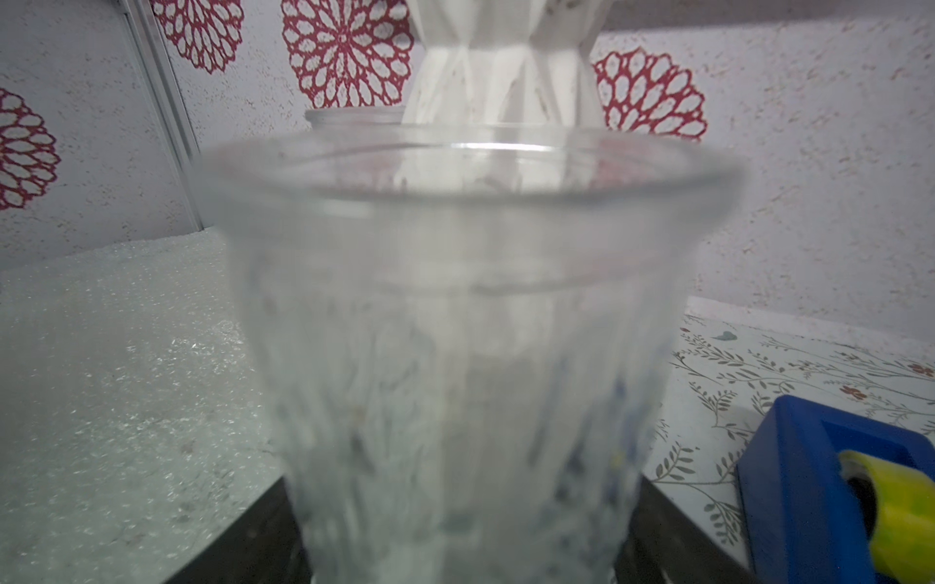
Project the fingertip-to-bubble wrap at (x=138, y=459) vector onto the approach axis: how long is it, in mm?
86 millimetres.
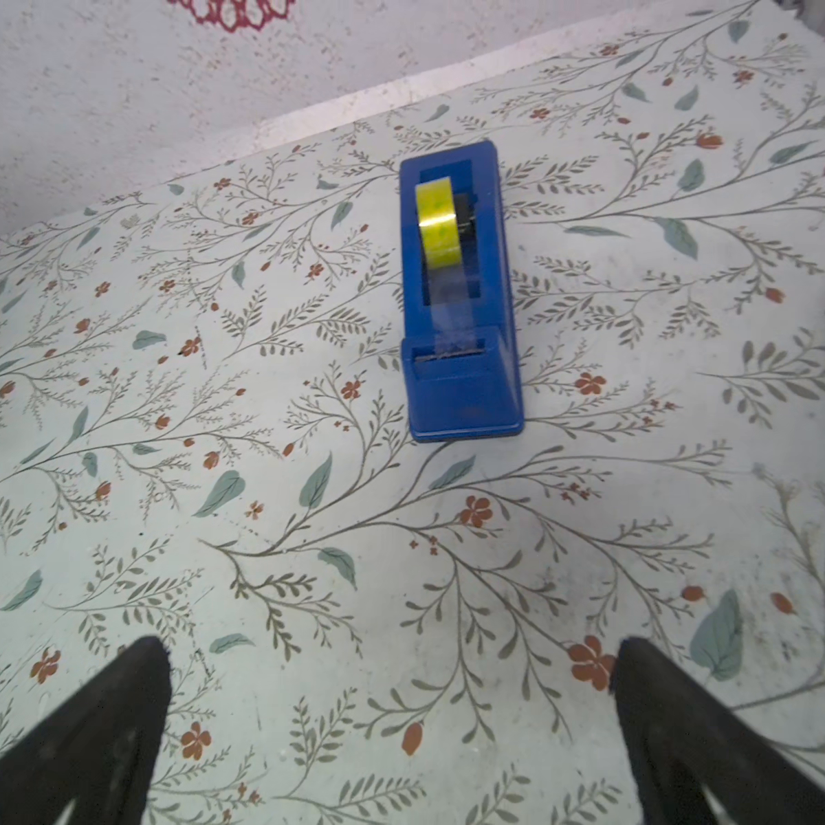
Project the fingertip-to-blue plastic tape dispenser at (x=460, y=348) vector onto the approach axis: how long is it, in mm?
129 millimetres.
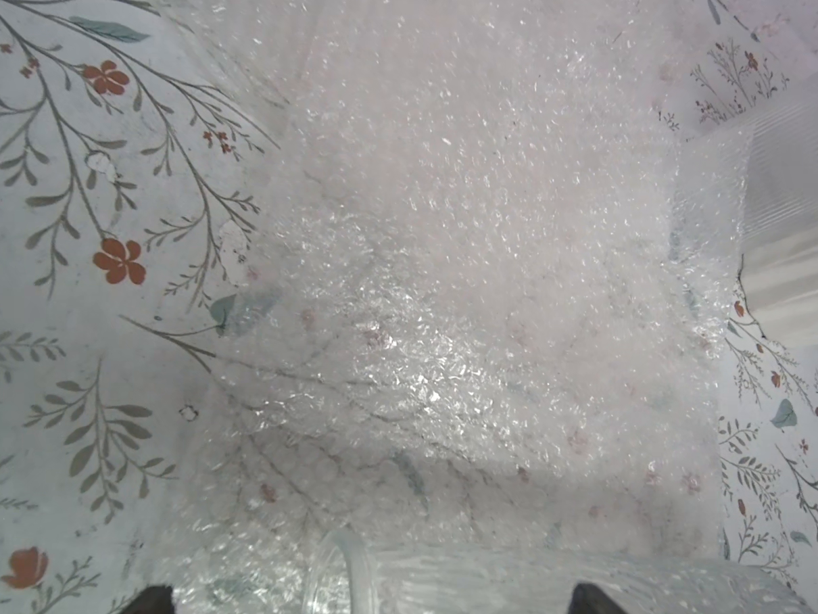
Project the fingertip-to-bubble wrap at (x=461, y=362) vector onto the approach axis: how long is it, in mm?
133 millimetres.
